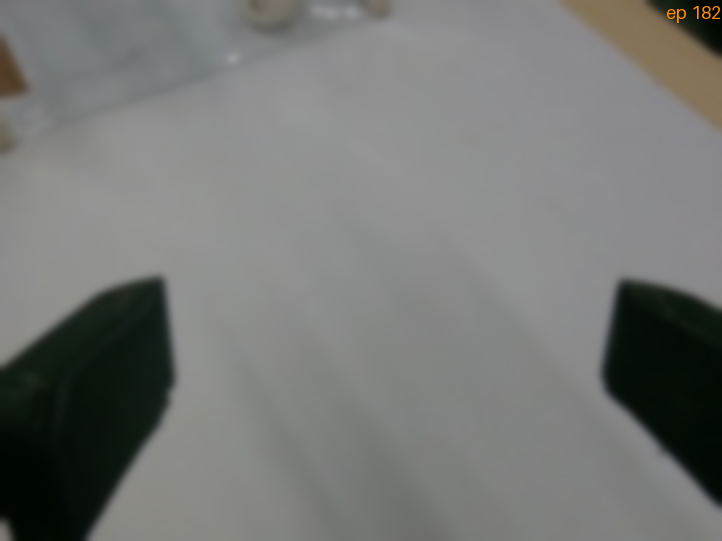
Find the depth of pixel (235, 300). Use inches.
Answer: 8.7 inches
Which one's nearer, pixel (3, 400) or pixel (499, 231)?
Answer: pixel (3, 400)
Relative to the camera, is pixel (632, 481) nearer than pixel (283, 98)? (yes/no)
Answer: yes
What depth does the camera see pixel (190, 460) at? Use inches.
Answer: 7.5 inches
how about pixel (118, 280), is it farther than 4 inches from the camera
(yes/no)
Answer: yes
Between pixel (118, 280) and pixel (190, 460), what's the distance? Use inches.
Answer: 3.5 inches
